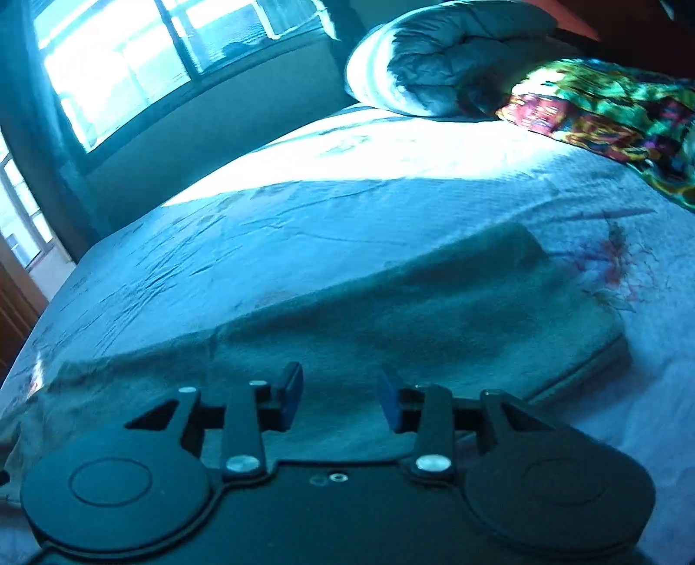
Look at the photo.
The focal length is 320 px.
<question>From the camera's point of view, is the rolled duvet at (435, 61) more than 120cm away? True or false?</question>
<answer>false</answer>
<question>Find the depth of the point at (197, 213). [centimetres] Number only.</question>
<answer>69.7</answer>
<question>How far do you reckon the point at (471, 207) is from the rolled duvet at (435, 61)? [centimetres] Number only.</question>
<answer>46.6</answer>
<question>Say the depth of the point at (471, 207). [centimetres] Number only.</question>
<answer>29.6</answer>
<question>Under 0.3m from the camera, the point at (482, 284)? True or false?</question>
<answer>true</answer>
